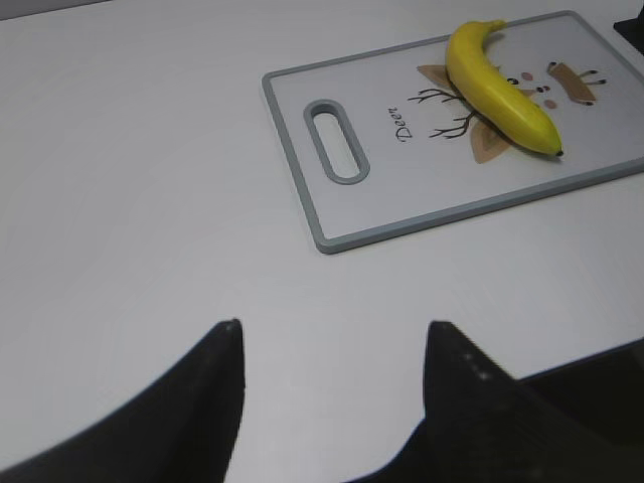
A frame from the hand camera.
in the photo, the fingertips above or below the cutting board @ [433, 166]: below
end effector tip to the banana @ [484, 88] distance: 38.6 centimetres
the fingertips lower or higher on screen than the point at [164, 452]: higher
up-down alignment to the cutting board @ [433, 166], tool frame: down 3.6 centimetres
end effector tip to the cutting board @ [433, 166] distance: 33.8 centimetres
